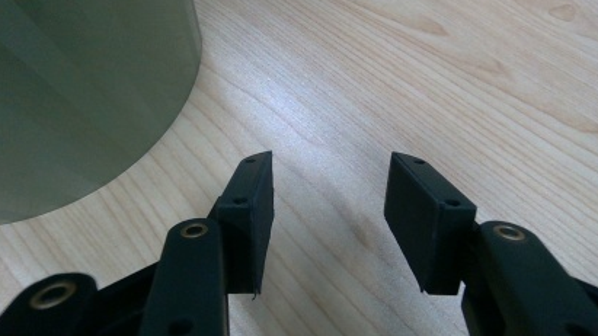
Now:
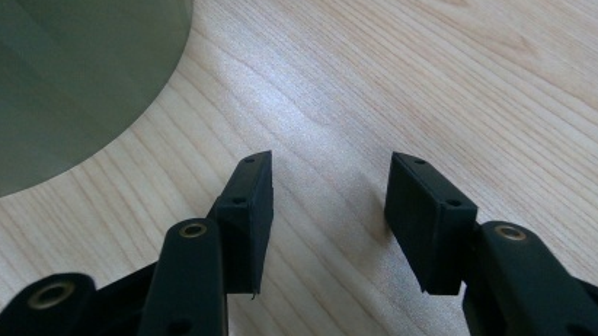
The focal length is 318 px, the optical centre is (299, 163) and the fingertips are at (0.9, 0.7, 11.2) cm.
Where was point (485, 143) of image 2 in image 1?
[464, 157]
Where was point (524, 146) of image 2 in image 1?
[500, 159]
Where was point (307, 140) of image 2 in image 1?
[304, 159]
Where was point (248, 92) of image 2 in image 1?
[251, 118]
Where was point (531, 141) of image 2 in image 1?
[507, 155]
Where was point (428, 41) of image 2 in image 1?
[411, 67]
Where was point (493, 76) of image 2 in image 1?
[471, 97]
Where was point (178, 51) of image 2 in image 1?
[189, 84]
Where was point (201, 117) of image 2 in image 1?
[210, 141]
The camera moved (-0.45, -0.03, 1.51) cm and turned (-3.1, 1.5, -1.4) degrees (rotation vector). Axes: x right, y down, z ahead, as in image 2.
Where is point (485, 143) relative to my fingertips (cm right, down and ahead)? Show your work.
Match in image 1: (464, 157)
Lens distortion: small
Without the rotation = (464, 157) rotated by (3.1, -1.5, 1.4) degrees = (454, 144)
Shift in x = 454 − 485 = -31 px
Pixels from centre = 454 − 299 = 155 px
Depth = (focal length × move right − pixels from centre × move ahead) ÷ shift = (318 × (-0.45) − 155 × 1.51) ÷ (-31) = (-143.1 − 234.05) ÷ (-31) = -377.15 ÷ (-31) = 12.2 cm
Right of the camera = (x − centre x) × depth ÷ focal length = (485 − 299) × 12.2 ÷ 318 = 7.1 cm
Down from the camera = (y − centre y) × depth ÷ focal length = (143 − 163) × 12.2 ÷ 318 = -0.8 cm
Offset = (right, down, depth) − fingertips = (7.1, -0.8, 12.2) − (0.9, 0.7, 11.2) = (6.2, -1.5, 1.0) cm
Between the fingers? no
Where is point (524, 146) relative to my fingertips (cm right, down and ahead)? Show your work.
Match in image 1: (500, 159)
Lens distortion: small
Without the rotation = (500, 159) rotated by (3.1, -1.5, 1.4) degrees = (489, 147)
Shift in x = 489 − 524 = -35 px
Pixels from centre = 489 − 299 = 190 px
Depth = (focal length × move right − pixels from centre × move ahead) ÷ shift = (318 × (-0.45) − 190 × 1.51) ÷ (-35) = (-143.1 − 286.9) ÷ (-35) = -430 ÷ (-35) = 12.3 cm
Right of the camera = (x − centre x) × depth ÷ focal length = (524 − 299) × 12.3 ÷ 318 = 8.7 cm
Down from the camera = (y − centre y) × depth ÷ focal length = (146 − 163) × 12.3 ÷ 318 = -0.7 cm
Offset = (right, down, depth) − fingertips = (8.7, -0.7, 12.3) − (0.9, 0.7, 11.2) = (7.8, -1.4, 1.1) cm
Between the fingers? no
